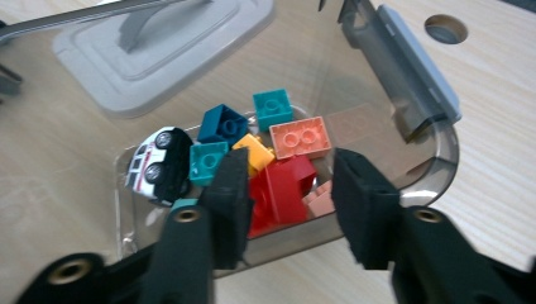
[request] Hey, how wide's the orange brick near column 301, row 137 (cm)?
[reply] around 3.2cm
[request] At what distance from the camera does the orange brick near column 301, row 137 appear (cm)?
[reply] around 24.2cm
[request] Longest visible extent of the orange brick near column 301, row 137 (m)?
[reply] around 0.049m
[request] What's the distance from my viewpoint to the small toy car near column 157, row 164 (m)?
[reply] around 0.210m
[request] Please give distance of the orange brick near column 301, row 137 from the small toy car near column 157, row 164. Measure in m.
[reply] around 0.120m
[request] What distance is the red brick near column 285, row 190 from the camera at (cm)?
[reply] around 20.7cm
